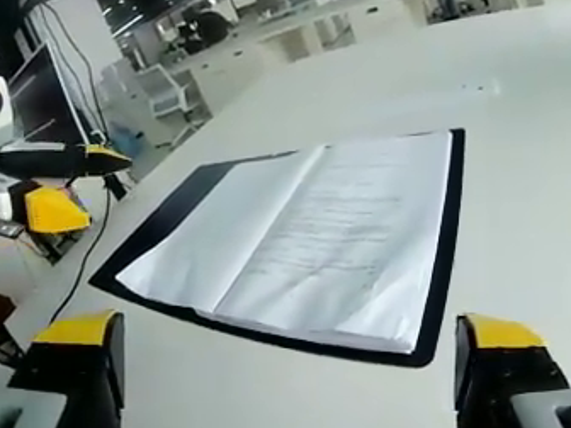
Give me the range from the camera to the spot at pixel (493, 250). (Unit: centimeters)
About 25.9 cm.
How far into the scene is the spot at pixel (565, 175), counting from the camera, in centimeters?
About 27.2 cm.
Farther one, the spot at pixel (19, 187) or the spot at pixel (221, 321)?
The spot at pixel (221, 321).
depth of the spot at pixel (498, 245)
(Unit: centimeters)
About 25.9 cm.
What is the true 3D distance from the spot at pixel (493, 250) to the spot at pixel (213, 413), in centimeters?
About 25.5 cm.
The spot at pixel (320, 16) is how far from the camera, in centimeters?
About 240.4 cm.
